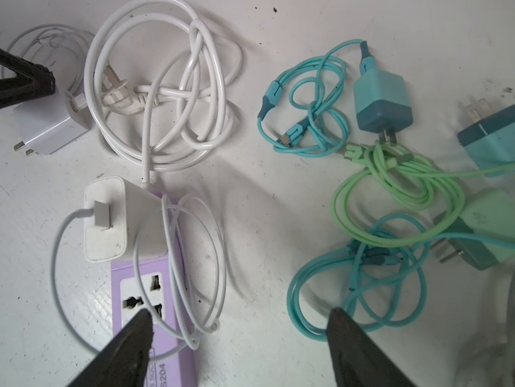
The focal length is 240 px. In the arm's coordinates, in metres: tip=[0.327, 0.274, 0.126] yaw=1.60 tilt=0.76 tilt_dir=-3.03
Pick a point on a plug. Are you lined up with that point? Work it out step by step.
Plug: pixel (384, 116)
Going straight down, the gripper lands at: (250, 288)
Gap right in the image ≈ 0.115 m
Gap up in the image ≈ 0.127 m
Image right, in the arm's axes = (cos(yaw), sin(yaw)) = (cos(1.60), sin(1.60)) = (-0.029, 1.000)
Image up, in the arm's axes = (-sin(yaw), cos(yaw)) = (-1.000, -0.029)
Move = gap right × image right + gap up × image up = 0.115 × (-0.029, 1.000) + 0.127 × (-1.000, -0.029) = (-0.130, 0.111) m
Goal = tip + move = (0.327, 0.274) + (-0.130, 0.111) = (0.197, 0.385) m
Distance to move = √((-0.130)² + 0.111²) = 0.171 m
Lined up (within 0.02 m)? 0.171 ≥ 0.02, so no
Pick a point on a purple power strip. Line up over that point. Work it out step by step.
Purple power strip: pixel (171, 382)
Going straight down, the gripper lands at: (250, 288)
Gap right in the image ≈ -0.056 m
Gap up in the image ≈ -0.053 m
Image right, in the arm's axes = (cos(yaw), sin(yaw)) = (cos(1.60), sin(1.60)) = (-0.029, 1.000)
Image up, in the arm's axes = (-sin(yaw), cos(yaw)) = (-1.000, -0.029)
Move = gap right × image right + gap up × image up = -0.056 × (-0.029, 1.000) + (-0.053) × (-1.000, -0.029) = (0.055, -0.054) m
Goal = tip + move = (0.327, 0.274) + (0.055, -0.054) = (0.382, 0.220) m
Distance to move = √(0.055² + (-0.054)²) = 0.077 m
Lined up already (within 0.02 m)? 0.077 ≥ 0.02, so no
